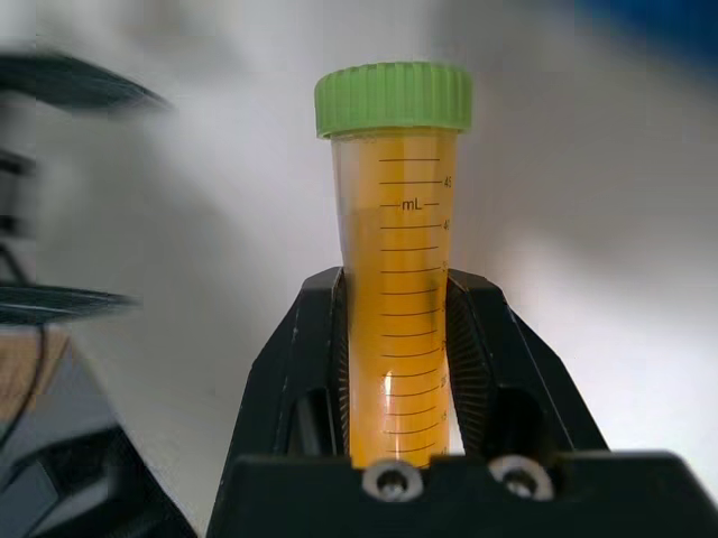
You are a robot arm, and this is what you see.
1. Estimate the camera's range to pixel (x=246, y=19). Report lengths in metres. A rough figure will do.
0.17m
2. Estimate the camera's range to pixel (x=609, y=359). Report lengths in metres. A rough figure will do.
0.12m
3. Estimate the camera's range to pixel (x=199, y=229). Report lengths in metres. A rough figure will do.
0.19m
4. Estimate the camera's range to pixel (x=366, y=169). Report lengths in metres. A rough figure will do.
0.09m
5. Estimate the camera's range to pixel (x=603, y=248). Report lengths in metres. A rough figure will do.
0.12m
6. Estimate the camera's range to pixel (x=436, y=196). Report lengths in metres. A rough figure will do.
0.09m
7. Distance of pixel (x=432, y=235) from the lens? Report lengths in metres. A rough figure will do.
0.09m
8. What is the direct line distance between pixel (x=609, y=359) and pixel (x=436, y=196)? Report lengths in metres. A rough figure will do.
0.08m
